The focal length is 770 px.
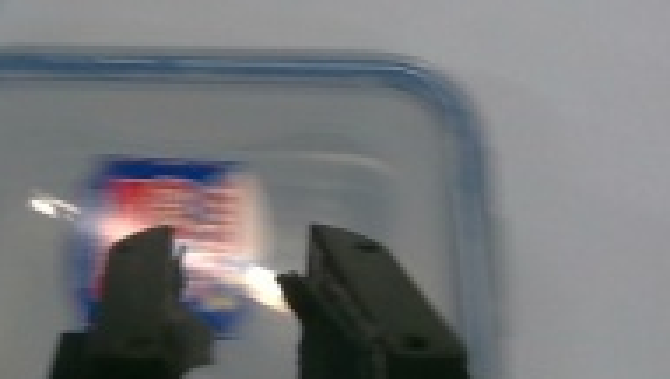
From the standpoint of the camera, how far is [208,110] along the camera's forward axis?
0.216 meters

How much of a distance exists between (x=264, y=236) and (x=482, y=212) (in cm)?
5.8

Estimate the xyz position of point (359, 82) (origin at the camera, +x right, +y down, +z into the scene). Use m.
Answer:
(0.006, -0.030, 0.223)

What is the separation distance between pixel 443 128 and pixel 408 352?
0.491 ft

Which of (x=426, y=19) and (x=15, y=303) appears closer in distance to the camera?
(x=15, y=303)

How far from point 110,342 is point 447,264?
0.144 metres

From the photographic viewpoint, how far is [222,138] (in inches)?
8.41

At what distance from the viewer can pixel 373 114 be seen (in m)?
0.222

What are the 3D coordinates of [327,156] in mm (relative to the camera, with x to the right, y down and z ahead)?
(-3, -9, 216)

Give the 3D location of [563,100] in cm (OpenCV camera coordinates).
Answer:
(6.3, -2.5, 23.6)

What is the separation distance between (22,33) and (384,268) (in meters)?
0.165

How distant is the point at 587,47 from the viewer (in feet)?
0.797

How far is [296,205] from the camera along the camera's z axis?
21.0cm

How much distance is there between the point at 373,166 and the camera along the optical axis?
0.217 m

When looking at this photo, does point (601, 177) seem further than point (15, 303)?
Yes

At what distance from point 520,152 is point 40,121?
0.443 feet

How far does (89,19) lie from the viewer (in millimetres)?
221

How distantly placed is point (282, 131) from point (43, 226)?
2.81 inches

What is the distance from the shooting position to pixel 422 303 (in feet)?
0.291

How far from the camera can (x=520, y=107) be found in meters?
0.233
